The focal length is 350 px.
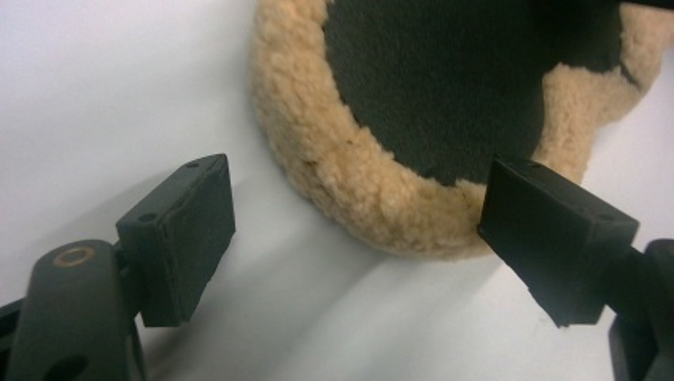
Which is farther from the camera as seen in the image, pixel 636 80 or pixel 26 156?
pixel 636 80

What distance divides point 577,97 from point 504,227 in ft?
0.274

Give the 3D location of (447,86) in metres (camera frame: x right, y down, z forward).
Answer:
(0.038, -0.036, 0.119)

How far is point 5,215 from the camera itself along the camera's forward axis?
0.085 metres

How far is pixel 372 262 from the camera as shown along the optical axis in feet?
0.389

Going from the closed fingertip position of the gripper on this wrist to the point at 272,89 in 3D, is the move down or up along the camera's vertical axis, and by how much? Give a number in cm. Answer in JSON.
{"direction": "up", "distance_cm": 2.4}

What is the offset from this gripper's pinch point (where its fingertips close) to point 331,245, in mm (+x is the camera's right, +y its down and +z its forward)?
(-7, 23, 7)

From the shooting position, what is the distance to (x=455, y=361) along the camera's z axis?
0.396 feet

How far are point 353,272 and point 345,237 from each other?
1.2cm

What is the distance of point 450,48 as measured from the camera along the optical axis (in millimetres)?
124

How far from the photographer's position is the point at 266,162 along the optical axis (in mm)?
113

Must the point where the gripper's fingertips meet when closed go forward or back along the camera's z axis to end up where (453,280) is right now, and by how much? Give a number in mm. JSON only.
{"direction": "forward", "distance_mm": 21}

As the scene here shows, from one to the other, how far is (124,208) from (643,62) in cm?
22.2

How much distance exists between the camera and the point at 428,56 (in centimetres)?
11.9

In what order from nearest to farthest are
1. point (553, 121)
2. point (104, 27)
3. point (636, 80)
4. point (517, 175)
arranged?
point (517, 175) < point (104, 27) < point (553, 121) < point (636, 80)

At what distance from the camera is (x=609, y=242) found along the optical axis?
0.066m

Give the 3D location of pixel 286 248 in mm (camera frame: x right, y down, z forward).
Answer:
(-16, 18, 109)

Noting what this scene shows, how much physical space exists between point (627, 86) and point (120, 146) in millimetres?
200

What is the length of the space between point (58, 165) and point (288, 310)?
7.5cm

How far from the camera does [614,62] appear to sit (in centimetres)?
15.4

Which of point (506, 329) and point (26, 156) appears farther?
point (506, 329)

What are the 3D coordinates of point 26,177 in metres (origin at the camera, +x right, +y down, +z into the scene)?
(-0.080, -0.004, 0.088)

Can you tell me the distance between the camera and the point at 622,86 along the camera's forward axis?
0.150 m

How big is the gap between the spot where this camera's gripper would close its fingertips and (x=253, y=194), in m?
0.032

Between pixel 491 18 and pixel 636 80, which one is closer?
pixel 491 18

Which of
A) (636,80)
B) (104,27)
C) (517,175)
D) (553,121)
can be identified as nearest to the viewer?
(517,175)

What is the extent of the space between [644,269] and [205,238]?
89mm
